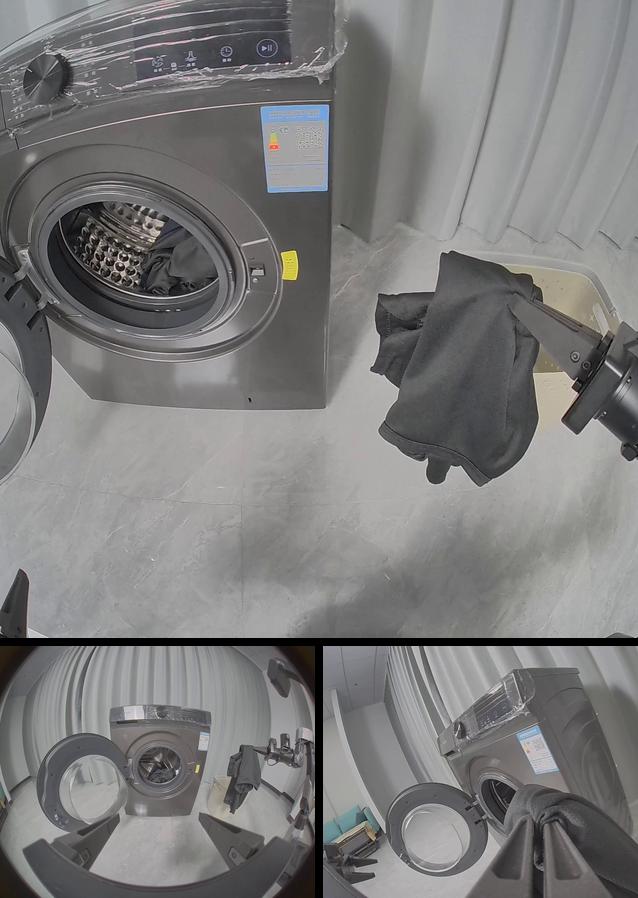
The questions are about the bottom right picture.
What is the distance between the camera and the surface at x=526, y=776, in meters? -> That's 0.417 meters.
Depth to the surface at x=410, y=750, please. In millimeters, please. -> The camera is 3386 millimeters from the surface at x=410, y=750.
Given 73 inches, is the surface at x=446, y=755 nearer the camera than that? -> yes
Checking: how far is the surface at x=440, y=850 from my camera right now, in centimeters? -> I'd estimate 76.9 centimeters.
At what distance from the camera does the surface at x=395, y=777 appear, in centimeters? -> It's about 412.7 centimeters away.
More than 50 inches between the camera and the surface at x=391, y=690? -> yes
